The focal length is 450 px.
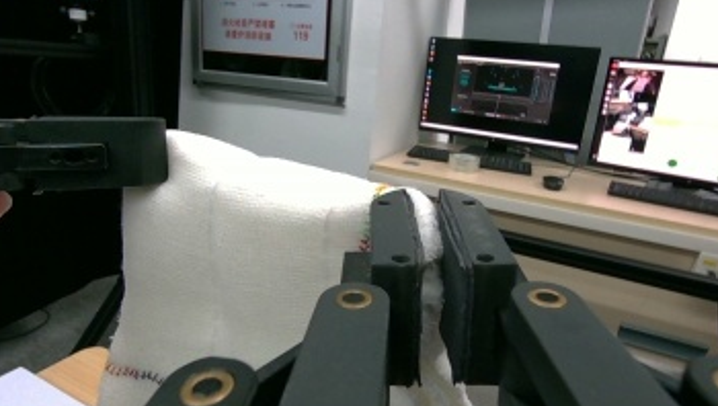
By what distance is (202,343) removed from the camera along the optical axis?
0.566 feet

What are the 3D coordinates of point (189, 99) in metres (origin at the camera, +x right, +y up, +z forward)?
(-0.639, 0.393, 1.716)

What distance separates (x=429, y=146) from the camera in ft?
5.78

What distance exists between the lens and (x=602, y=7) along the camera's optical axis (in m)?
1.53

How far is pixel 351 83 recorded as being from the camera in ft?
4.60

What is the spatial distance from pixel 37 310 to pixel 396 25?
172.9 centimetres

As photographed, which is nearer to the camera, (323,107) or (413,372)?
(413,372)

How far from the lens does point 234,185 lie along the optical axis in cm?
16.0

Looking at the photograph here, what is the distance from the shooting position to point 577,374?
52 mm

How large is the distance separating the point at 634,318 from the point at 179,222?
4.495 feet

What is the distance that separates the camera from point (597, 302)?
1.24 meters

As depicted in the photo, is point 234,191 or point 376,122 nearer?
point 234,191

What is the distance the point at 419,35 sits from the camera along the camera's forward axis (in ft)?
5.23

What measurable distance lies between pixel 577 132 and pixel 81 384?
59.70 inches

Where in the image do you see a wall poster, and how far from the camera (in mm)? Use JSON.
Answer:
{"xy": [265, 9], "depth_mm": 1468}

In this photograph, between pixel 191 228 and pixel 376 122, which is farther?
pixel 376 122

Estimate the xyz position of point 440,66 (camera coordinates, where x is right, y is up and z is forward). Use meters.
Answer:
(0.310, 0.521, 1.682)

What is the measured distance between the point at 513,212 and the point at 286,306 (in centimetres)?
119.4
